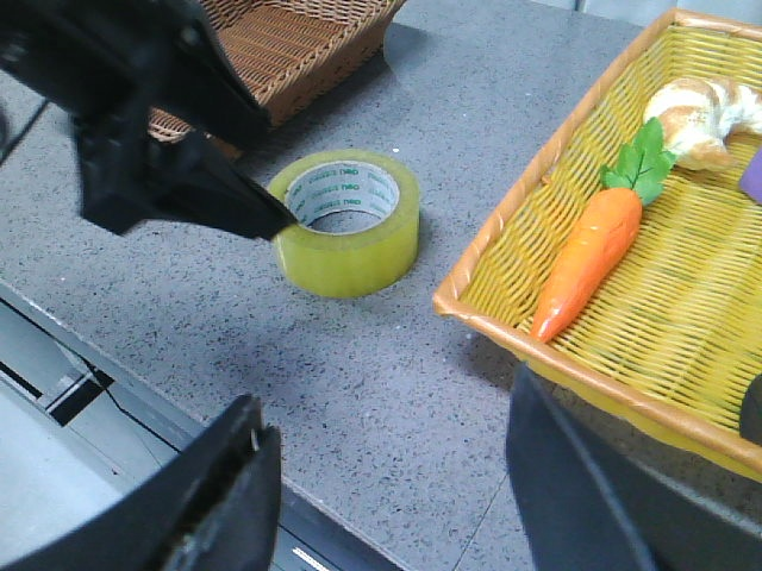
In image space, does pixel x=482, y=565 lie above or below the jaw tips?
below
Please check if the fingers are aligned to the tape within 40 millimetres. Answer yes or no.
no
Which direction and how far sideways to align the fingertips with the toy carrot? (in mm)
144 right
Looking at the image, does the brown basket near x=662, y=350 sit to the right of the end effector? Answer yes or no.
yes
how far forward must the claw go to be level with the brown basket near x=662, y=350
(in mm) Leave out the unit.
227
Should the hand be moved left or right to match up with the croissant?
right
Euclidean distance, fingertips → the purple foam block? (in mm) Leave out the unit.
435
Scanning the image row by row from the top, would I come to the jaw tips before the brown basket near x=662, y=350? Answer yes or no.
no
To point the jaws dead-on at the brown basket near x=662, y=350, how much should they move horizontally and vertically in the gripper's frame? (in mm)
171 right; 102 down
